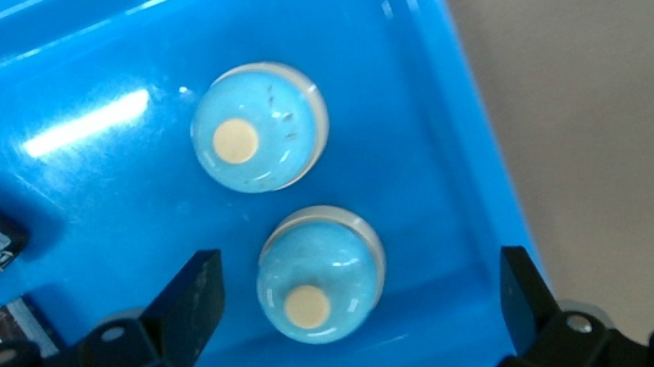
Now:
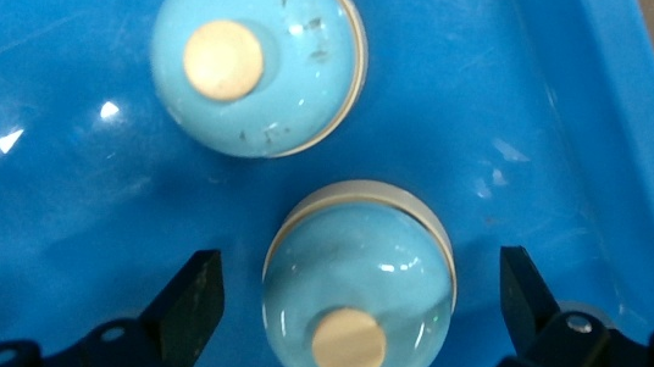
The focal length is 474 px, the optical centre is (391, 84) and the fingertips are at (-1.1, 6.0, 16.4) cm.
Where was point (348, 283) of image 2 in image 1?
[309, 271]
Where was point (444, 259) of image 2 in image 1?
[373, 256]
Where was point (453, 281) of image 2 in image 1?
[382, 271]
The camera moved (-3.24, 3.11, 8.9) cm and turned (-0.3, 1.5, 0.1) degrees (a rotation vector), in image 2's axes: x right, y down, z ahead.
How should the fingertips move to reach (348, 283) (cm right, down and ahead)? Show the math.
In image 1: (309, 271)
Lens distortion: small
With the camera's turn undone = (309, 271) rotated by (0.3, -1.5, -0.1) degrees = (297, 269)
Parallax in x = 297 - 348 = -51 px
Pixels from centre = 297 - 391 = -94 px
Depth = (focal length * move right - pixels from centre * move ahead) / parallax = (474 * (-3.24) - (-94) * 8.9) / (-51) = (-1535.76 - (-836.6)) / (-51) = -699.16 / (-51) = 13.7 cm
Right of the camera = (x - centre x) * depth / focal length = (348 - 391) * 13.7 / 474 = -1.2 cm
Down from the camera = (y - centre y) * depth / focal length = (283 - 84) * 13.7 / 474 = 5.8 cm
From the fingertips = (right, down, depth) - fingertips = (-1.2, 5.8, 13.7) - (-1.1, 6.0, 16.4) = (-0.1, -0.2, -2.7) cm
Between the fingers? maybe
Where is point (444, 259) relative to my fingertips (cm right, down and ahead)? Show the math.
In image 1: (373, 256)
Lens distortion: small
With the camera's turn undone = (373, 256) rotated by (0.3, -1.5, -0.1) degrees = (361, 253)
Parallax in x = 361 - 444 = -83 px
Pixels from centre = 361 - 391 = -30 px
Depth = (focal length * move right - pixels from centre * move ahead) / parallax = (474 * (-3.24) - (-30) * 8.9) / (-83) = (-1535.76 - (-267)) / (-83) = -1268.76 / (-83) = 15.3 cm
Right of the camera = (x - centre x) * depth / focal length = (444 - 391) * 15.3 / 474 = 1.7 cm
Down from the camera = (y - centre y) * depth / focal length = (259 - 84) * 15.3 / 474 = 5.6 cm
From the fingertips = (right, down, depth) - fingertips = (1.7, 5.6, 15.3) - (-1.1, 6.0, 16.4) = (2.8, -0.4, -1.1) cm
Between the fingers? maybe
